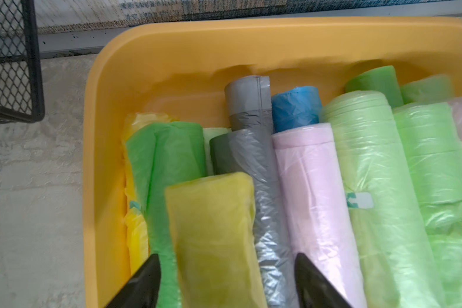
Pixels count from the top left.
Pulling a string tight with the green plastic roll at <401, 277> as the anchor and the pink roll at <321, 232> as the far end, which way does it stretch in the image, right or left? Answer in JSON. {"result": "left"}
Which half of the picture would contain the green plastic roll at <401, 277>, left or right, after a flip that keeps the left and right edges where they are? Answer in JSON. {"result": "right"}
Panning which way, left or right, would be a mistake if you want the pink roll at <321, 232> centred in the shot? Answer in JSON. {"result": "left"}
